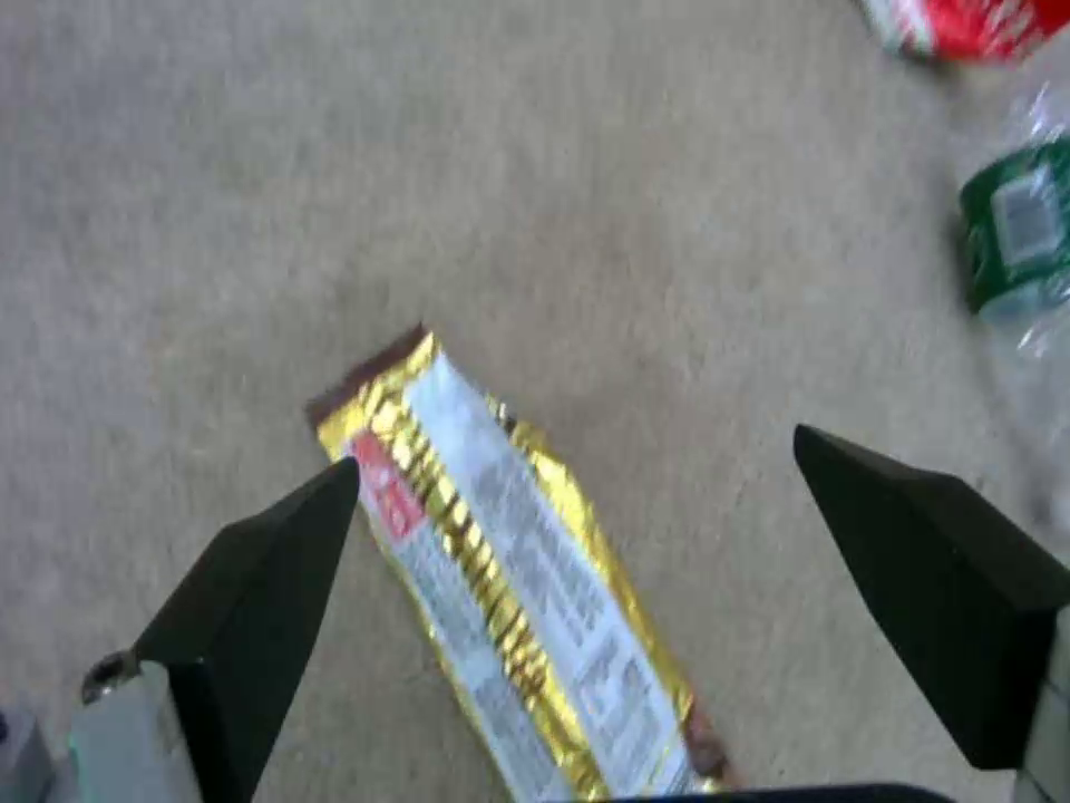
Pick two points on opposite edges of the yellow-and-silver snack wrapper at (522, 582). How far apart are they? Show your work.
Real size ≈ 7.5 cm
Edge pixels: (428, 634), (604, 537)
Size in pixels = √((604 − 428)² + (634 − 537)²) = 201 px
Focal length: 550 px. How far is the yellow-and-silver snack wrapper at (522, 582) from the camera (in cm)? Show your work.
Depth = focal length × real size / size in pixels = 550 × 7.5 / 201 = 20.5 cm
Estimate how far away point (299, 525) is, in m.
0.098
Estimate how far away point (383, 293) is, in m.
0.225
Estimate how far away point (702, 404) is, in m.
0.254
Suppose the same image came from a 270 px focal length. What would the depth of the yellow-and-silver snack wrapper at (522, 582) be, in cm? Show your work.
Depth = focal length × real size / size in pixels = 270 × 7.5 / 201 = 10.1 cm
